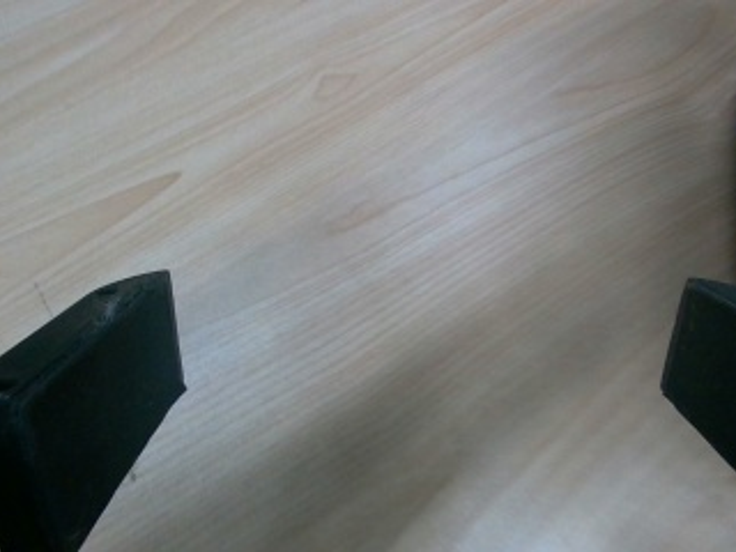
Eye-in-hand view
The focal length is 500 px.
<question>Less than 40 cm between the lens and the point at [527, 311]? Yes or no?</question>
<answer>Yes.</answer>
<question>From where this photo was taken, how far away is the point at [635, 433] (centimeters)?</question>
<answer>16.1 cm.</answer>
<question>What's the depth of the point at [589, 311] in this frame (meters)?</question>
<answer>Close to 0.177 m.</answer>
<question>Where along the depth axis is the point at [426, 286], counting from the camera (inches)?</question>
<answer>Maybe 7.1 in.</answer>
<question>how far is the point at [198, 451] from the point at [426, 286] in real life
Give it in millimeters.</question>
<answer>Roughly 93 mm in a straight line.</answer>
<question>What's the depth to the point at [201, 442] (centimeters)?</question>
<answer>Roughly 15.9 cm from the viewpoint.</answer>
